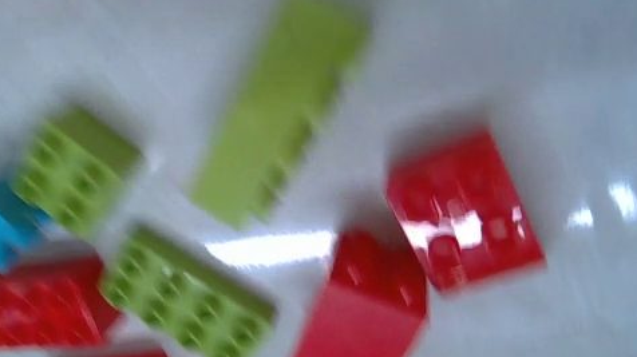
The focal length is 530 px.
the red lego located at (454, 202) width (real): 30 mm
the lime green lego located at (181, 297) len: 60 mm
